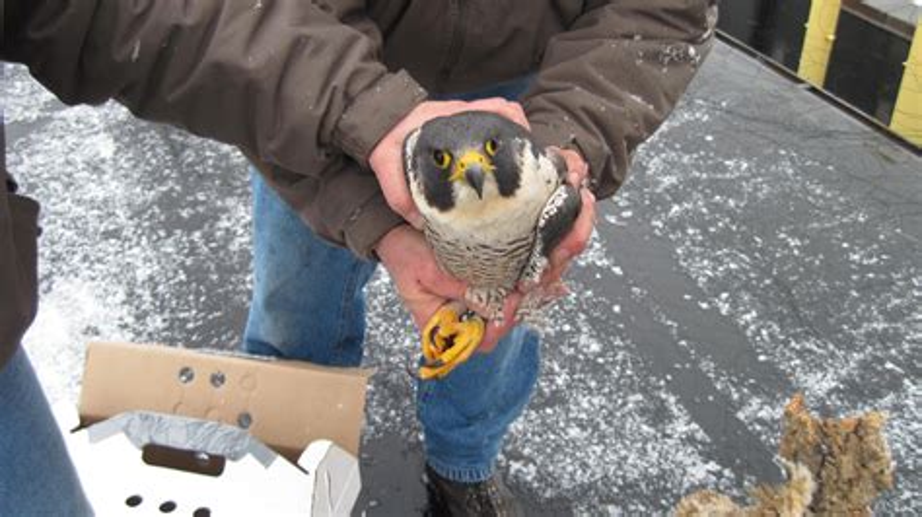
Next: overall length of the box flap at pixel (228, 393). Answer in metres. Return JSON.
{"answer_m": 0.36}
